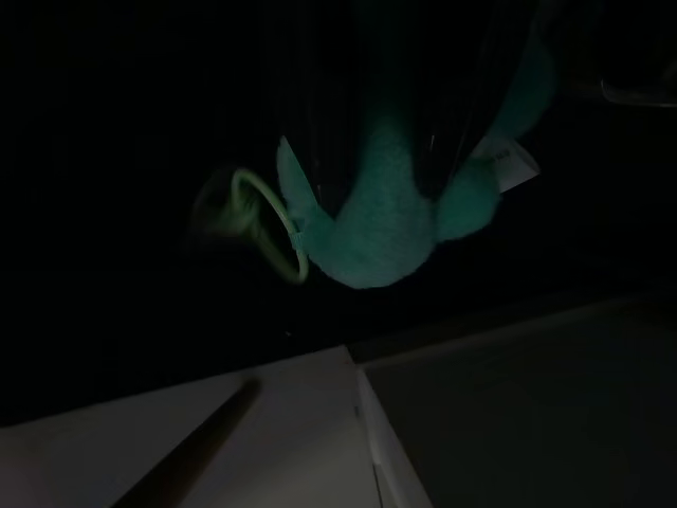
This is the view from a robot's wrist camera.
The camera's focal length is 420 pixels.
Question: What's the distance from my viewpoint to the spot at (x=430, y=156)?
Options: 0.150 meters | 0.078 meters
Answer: 0.078 meters

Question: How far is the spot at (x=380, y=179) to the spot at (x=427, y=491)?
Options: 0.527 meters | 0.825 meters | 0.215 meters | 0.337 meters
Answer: 0.337 meters

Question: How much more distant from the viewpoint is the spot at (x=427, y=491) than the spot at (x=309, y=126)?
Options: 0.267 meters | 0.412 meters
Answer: 0.267 meters

